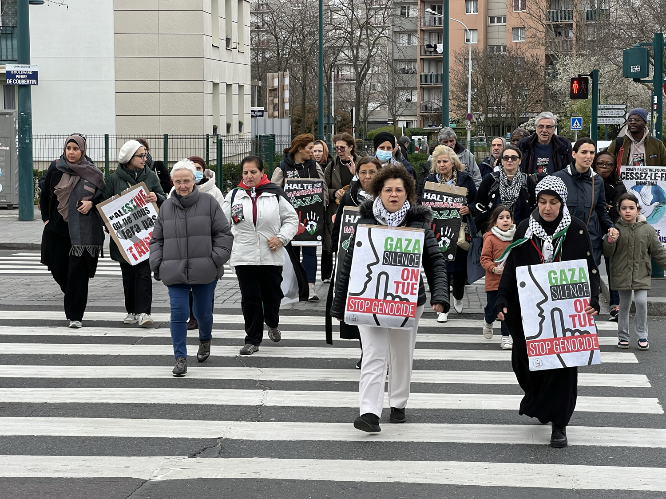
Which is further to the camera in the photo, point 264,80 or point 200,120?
point 264,80

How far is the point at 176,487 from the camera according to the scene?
5.05 m

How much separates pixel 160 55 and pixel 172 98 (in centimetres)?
148

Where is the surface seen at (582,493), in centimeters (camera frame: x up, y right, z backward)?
(-139, 142, -501)

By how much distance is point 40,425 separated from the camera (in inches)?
251

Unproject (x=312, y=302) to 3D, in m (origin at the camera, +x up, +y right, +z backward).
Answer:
(-0.70, -0.27, -11.60)

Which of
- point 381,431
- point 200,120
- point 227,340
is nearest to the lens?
point 381,431

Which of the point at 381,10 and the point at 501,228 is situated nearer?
the point at 501,228

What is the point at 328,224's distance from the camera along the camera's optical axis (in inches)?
455

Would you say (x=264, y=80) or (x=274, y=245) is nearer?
(x=274, y=245)

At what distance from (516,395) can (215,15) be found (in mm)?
27541

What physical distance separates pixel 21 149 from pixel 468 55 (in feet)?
182

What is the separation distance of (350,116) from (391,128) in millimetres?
8997

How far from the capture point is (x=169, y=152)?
26.8m

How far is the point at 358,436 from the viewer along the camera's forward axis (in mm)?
6086

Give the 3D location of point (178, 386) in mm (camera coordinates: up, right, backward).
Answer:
(-1156, -1305, -7449)

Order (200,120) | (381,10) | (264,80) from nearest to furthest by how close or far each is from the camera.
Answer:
(200,120), (381,10), (264,80)

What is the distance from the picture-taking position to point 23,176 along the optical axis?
797 inches

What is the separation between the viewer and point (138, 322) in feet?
33.1

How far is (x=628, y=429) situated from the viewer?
630 cm

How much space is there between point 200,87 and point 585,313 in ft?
84.1

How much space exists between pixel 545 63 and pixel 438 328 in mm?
67187

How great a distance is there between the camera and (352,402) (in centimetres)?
698
